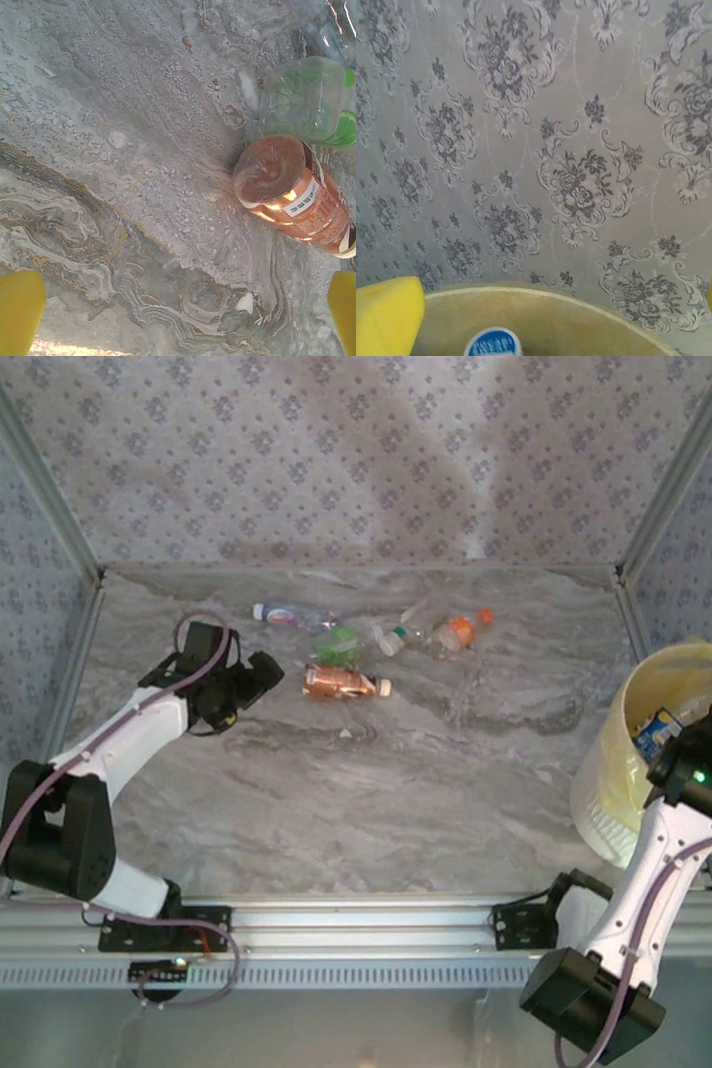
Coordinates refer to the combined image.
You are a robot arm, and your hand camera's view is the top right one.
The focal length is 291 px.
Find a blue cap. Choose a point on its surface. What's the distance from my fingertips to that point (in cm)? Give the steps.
Where the fingertips would meet: at (566, 287), depth ~ 9.3 cm
Blue cap: at (492, 345), depth ~ 15.9 cm
Forward = object depth - fingertip depth = 15.9 - 9.3 = 6.6 cm
Right of the fingertips ~ -4.0 cm
Down from the fingertips ~ 5.7 cm
Distance = sqrt(forward**2 + right**2 + down**2) = sqrt(6.6**2 + (-4.0)**2 + 5.7**2) = 9.6 cm
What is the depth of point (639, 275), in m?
0.18
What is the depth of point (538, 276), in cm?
23.3
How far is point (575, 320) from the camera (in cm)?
17.1
